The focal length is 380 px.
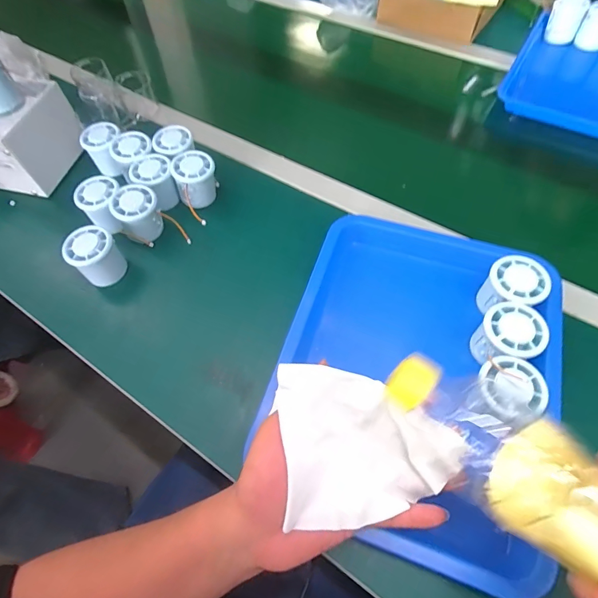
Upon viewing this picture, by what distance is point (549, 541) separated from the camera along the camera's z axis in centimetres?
21.1

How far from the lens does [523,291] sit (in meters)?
0.399

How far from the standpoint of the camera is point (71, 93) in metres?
0.597

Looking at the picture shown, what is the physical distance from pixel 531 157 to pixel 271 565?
4.076 ft

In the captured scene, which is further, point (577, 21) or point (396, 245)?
point (577, 21)

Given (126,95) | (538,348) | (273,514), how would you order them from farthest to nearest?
(126,95)
(538,348)
(273,514)

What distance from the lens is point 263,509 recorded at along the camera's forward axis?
276mm

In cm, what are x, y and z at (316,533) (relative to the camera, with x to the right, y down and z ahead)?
(1.3, 17.3, 29.0)

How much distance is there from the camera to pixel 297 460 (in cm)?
29.0

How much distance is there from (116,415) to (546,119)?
4.094 feet

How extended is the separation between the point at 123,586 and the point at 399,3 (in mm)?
976

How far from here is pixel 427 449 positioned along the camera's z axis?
29.2 cm

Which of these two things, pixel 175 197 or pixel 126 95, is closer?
pixel 175 197

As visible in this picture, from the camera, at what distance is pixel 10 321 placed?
894mm

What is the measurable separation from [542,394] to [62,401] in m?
1.129

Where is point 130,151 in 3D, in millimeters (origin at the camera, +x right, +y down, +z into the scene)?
(-238, -208, 530)

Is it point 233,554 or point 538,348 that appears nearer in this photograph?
point 233,554

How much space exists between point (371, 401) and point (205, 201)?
1.193ft

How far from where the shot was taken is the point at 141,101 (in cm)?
64.7

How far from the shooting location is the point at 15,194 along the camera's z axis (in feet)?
1.829

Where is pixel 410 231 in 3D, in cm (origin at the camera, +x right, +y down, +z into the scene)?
(14.5, -8.9, 50.5)

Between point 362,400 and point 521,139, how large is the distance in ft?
3.684

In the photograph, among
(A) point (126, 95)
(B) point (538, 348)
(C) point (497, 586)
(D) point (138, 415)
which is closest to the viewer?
(C) point (497, 586)
